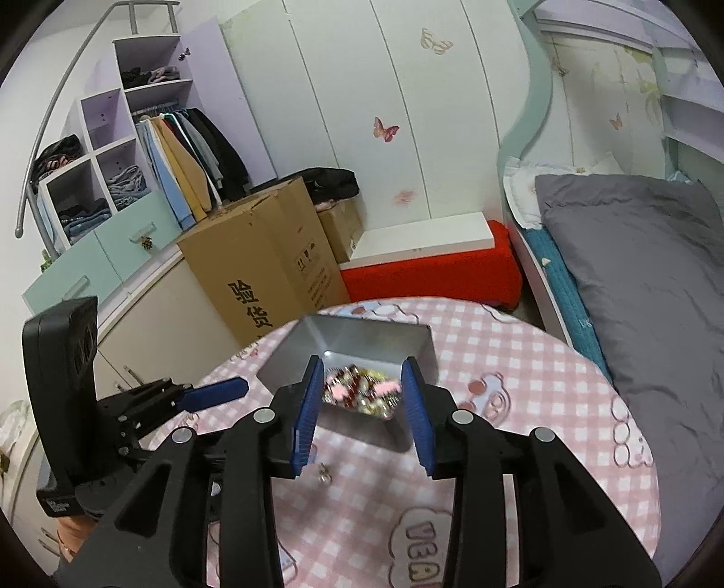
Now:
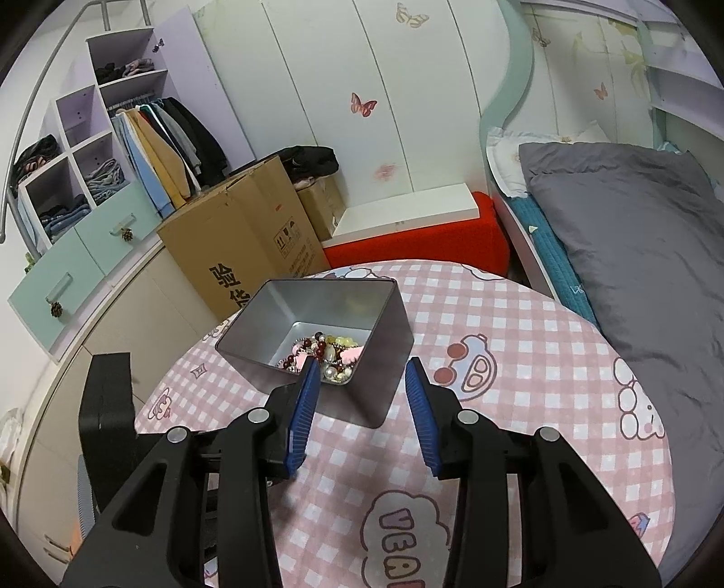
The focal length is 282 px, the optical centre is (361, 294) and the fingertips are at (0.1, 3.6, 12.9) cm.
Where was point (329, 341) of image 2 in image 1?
[362, 374]
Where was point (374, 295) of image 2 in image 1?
[405, 334]
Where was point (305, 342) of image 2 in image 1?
[338, 373]
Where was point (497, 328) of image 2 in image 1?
[512, 368]
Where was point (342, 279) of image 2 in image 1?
[377, 320]
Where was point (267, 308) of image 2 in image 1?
[303, 339]
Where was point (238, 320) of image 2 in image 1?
[277, 351]
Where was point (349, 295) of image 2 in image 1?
[381, 332]
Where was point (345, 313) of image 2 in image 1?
[376, 347]
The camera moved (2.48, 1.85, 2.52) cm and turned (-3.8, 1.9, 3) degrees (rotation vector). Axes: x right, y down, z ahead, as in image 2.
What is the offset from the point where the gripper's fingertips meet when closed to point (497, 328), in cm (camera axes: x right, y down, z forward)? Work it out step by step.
Same point in image 1: (512, 368)
Lens distortion: too large to triangulate
Estimated depth ≈ 21.9 cm
Right of the camera ≈ 11.6 cm
Down from the camera ≈ 2.9 cm
Offset = (right, down, depth) − fingertips = (11.6, 2.9, 21.9) − (0.1, 3.6, 12.9) = (11.5, -0.7, 9.0) cm
Between the fingers? no
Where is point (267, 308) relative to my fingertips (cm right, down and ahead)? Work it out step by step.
Same point in image 1: (303, 339)
Lens distortion: too large to triangulate
Estimated depth ≈ 27.3 cm
Right of the camera ≈ -9.5 cm
Down from the camera ≈ 1.3 cm
Offset = (right, down, depth) − fingertips = (-9.5, 1.3, 27.3) − (0.1, 3.6, 12.9) = (-9.6, -2.3, 14.4) cm
Between the fingers? no
